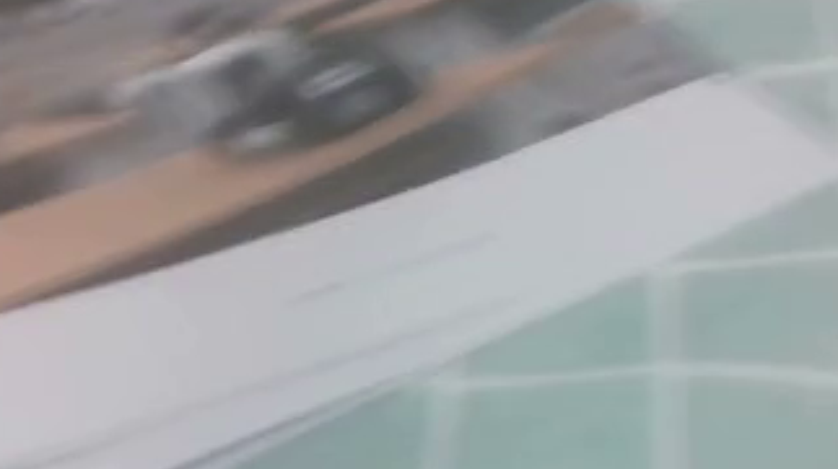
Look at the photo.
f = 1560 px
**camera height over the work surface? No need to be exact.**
25 centimeters.

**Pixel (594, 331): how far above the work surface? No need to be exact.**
0 centimeters.

